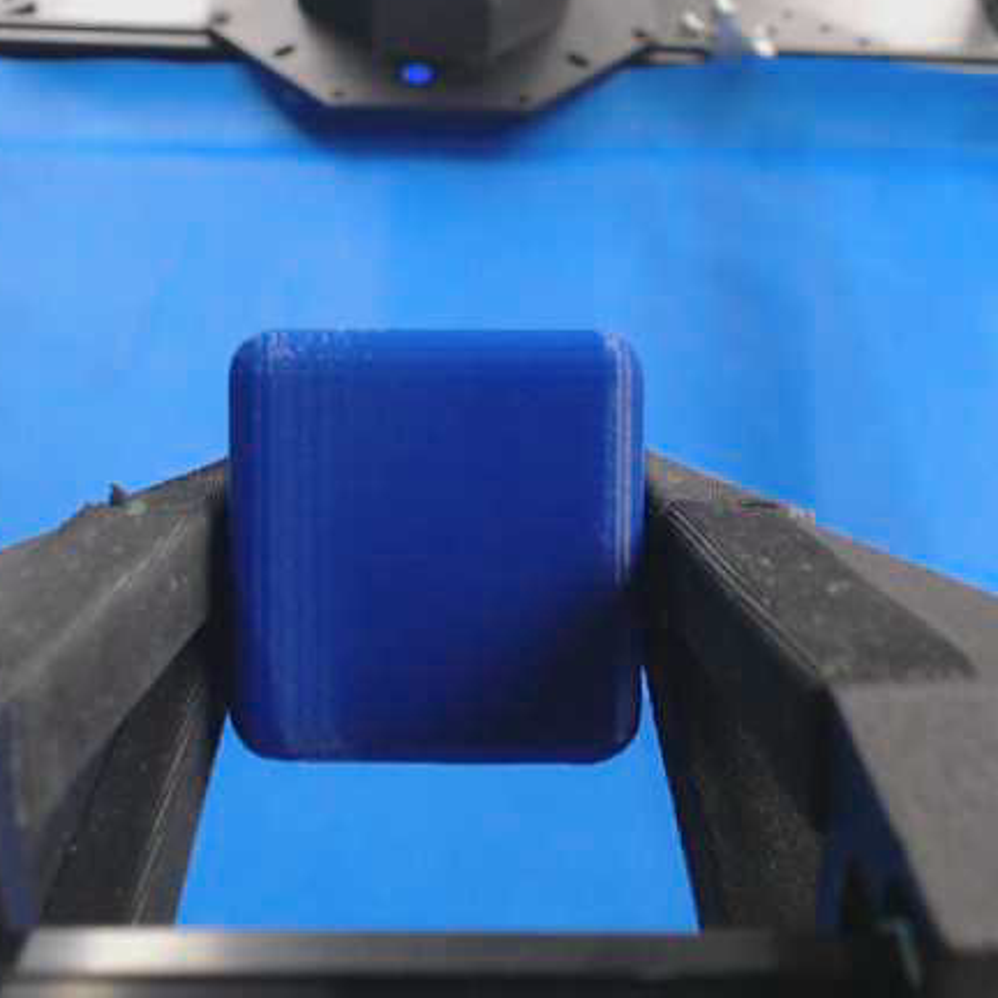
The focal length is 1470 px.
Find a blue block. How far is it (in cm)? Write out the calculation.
Position in the image: (437, 488)
Endpoints: (437, 333), (437, 761)
Size in pixels = 761 - 333 = 428 px
Real size ≈ 4.0 cm
Depth = focal length * real size / size in pixels = 1470 * 4.0 / 428 = 13.7 cm
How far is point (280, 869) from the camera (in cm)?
41.6
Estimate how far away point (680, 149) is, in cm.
63.3
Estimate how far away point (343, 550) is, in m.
0.137
